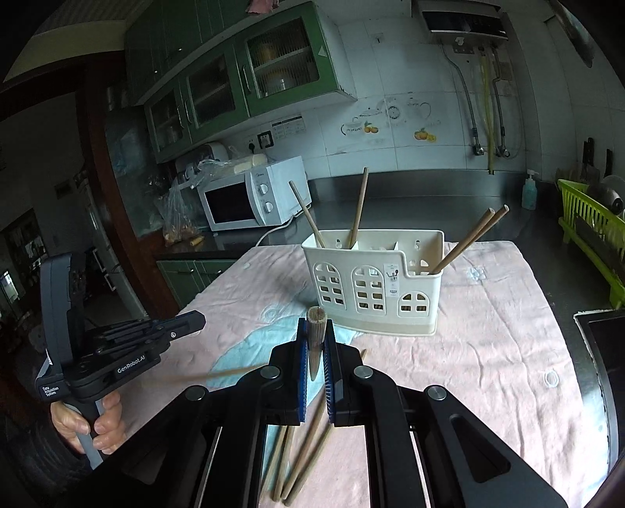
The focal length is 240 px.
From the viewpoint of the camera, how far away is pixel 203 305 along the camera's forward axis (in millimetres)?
530

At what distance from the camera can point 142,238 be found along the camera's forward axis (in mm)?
1103

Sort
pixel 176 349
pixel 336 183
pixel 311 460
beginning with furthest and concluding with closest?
pixel 336 183 → pixel 176 349 → pixel 311 460

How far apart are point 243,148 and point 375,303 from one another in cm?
122.6

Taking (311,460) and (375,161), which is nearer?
(311,460)

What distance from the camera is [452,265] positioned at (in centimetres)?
45.2

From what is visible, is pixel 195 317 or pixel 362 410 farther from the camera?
pixel 195 317

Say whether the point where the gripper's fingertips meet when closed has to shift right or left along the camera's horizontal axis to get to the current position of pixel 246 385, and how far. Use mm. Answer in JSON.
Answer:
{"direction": "left", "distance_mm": 22}

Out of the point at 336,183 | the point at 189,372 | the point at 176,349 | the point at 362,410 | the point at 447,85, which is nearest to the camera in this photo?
the point at 362,410

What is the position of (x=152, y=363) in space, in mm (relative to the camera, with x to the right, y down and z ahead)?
(-114, 69, 134)

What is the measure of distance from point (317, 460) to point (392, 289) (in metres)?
0.232

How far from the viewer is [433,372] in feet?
0.865

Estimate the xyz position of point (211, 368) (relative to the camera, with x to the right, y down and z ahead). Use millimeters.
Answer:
(-167, 171, 353)

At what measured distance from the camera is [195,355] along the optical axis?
0.384 meters

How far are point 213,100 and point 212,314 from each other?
36.37 inches

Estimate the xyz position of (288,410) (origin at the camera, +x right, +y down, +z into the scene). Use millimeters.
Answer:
(-7, 45, 66)

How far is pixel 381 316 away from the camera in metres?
0.334

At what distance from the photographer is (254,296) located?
51.9cm

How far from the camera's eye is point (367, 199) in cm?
107.4

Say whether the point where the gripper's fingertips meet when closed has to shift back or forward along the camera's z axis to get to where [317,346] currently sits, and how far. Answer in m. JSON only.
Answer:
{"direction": "back", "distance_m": 0.018}

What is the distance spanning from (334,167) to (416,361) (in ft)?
3.324

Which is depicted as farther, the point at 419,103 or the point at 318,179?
the point at 318,179

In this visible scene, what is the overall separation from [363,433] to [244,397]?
0.230 m

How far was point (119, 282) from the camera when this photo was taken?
5.267 feet

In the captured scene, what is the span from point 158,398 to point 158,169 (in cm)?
144.1

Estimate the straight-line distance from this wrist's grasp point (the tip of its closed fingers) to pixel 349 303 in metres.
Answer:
0.228

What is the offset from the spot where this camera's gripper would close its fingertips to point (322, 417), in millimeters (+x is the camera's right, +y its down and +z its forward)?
(12, 148, 122)
